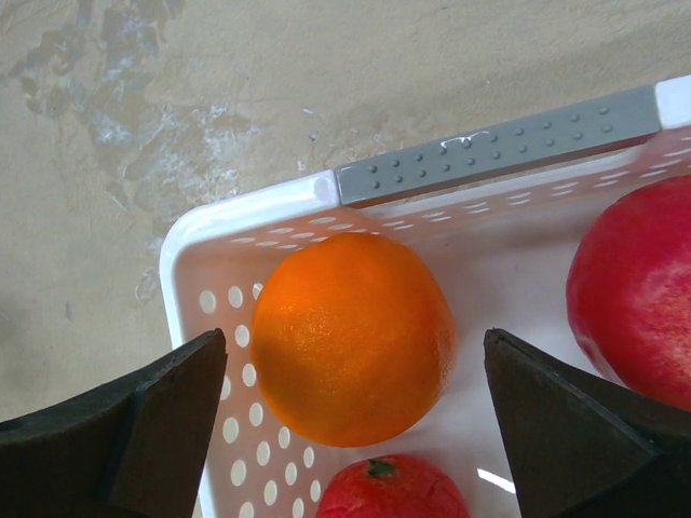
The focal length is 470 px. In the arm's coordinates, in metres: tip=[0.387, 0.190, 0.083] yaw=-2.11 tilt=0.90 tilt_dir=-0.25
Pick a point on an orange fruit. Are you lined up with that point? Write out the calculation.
Orange fruit: pixel (353, 342)
Going straight down, the gripper lands at: (354, 348)
Error right in the image ~ 0.003 m
Error up in the image ~ 0.003 m
Image right, in the arm's axes = (cos(yaw), sin(yaw)) = (cos(-2.11), sin(-2.11)) = (-0.513, -0.858)
Image up, in the arm's axes = (-sin(yaw), cos(yaw)) = (0.858, -0.513)
Move = error right * image right + error up * image up = 0.003 * (-0.513, -0.858) + 0.003 * (0.858, -0.513) = (0.001, -0.004) m
Goal = tip + move = (0.387, 0.190) + (0.001, -0.004) = (0.388, 0.186) m
Distance to move = sqrt(0.001**2 + (-0.004)**2) = 0.004 m
Lined up (within 0.02 m)? 0.004 < 0.02, so yes
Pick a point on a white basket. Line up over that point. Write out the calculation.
White basket: pixel (493, 232)
Going straight down, the gripper lands at: (354, 348)
Error right in the image ~ 0.039 m
Error up in the image ~ 0.042 m
Image right, in the arm's axes = (cos(yaw), sin(yaw)) = (cos(-2.11), sin(-2.11)) = (-0.513, -0.858)
Image up, in the arm's axes = (-sin(yaw), cos(yaw)) = (0.858, -0.513)
Move = error right * image right + error up * image up = 0.039 * (-0.513, -0.858) + 0.042 * (0.858, -0.513) = (0.016, -0.055) m
Goal = tip + move = (0.387, 0.190) + (0.016, -0.055) = (0.403, 0.135) m
Distance to move = sqrt(0.016**2 + (-0.055)**2) = 0.057 m
Lined up already (within 0.02 m)? 0.057 >= 0.02, so no
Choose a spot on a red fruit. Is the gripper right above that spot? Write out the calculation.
Red fruit: pixel (394, 486)
Going straight down, the gripper lands at: (354, 348)
Error right in the image ~ 0.005 m
Error up in the image ~ -0.053 m
Image right, in the arm's axes = (cos(yaw), sin(yaw)) = (cos(-2.11), sin(-2.11)) = (-0.513, -0.858)
Image up, in the arm's axes = (-sin(yaw), cos(yaw)) = (0.858, -0.513)
Move = error right * image right + error up * image up = 0.005 * (-0.513, -0.858) + (-0.053) * (0.858, -0.513) = (-0.048, 0.023) m
Goal = tip + move = (0.387, 0.190) + (-0.048, 0.023) = (0.339, 0.213) m
Distance to move = sqrt((-0.048)**2 + 0.023**2) = 0.053 m
Lined up (within 0.02 m)? 0.053 >= 0.02, so no
